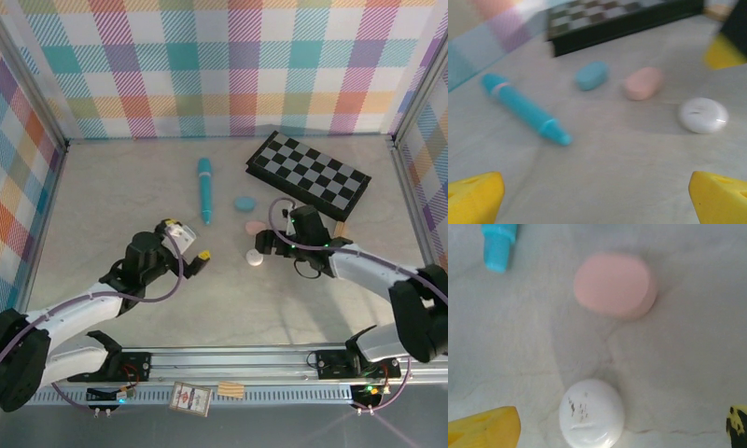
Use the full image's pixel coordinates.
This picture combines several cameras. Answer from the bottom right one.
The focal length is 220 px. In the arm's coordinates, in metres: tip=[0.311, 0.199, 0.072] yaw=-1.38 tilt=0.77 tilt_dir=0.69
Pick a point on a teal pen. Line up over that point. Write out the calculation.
Teal pen: pixel (499, 230)
Where the gripper would land: (661, 403)
Gap right in the picture ≈ -0.145 m
Gap up in the picture ≈ 0.159 m
Picture right, in the arm's axes = (cos(yaw), sin(yaw)) = (cos(-1.38), sin(-1.38)) = (0.190, -0.982)
Picture up, in the arm's axes = (-sin(yaw), cos(yaw)) = (0.982, 0.190)
Move = gap right × picture right + gap up × picture up = -0.145 × (0.190, -0.982) + 0.159 × (0.982, 0.190) = (0.129, 0.173) m
New position = tip + move = (0.311, 0.199) + (0.129, 0.173) = (0.440, 0.372) m
Distance to move = √(0.129² + 0.173²) = 0.216 m
Already lined up (within 0.02 m)? 0.216 ≥ 0.02, so no
